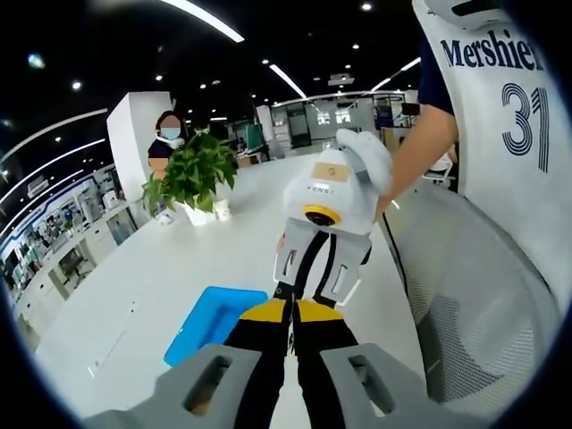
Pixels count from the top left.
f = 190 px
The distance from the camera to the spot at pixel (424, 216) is 28.2 cm.
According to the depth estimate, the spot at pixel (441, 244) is 23.3 cm from the camera.
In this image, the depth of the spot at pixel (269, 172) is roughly 130.4 cm.
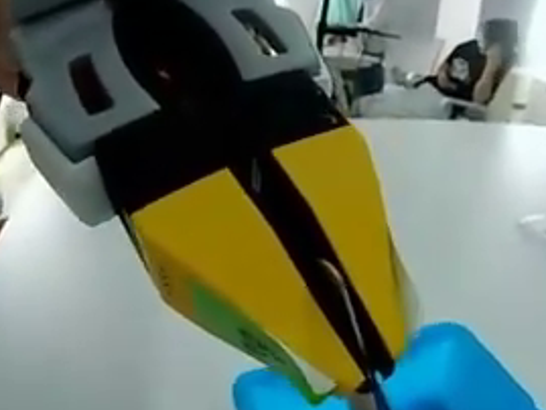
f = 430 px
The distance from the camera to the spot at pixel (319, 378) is 7.0 cm.
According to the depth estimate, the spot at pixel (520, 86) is 310.2 cm from the camera.
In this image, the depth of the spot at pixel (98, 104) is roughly 9.1 cm.
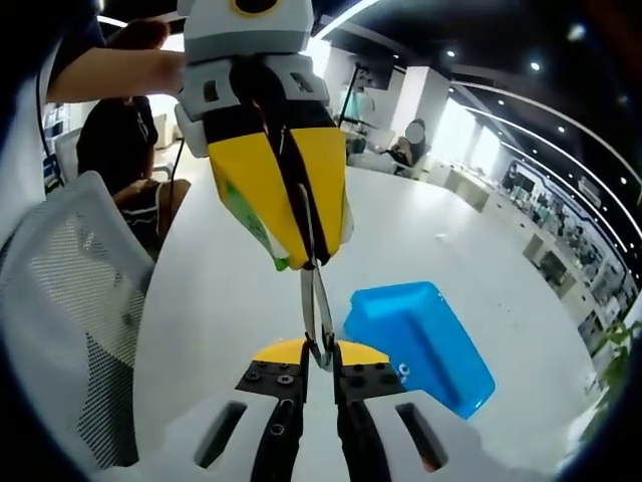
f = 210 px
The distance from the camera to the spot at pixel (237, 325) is 19.9 cm.
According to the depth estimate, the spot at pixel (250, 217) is 7.1 cm from the camera.
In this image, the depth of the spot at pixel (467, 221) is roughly 68.3 cm.
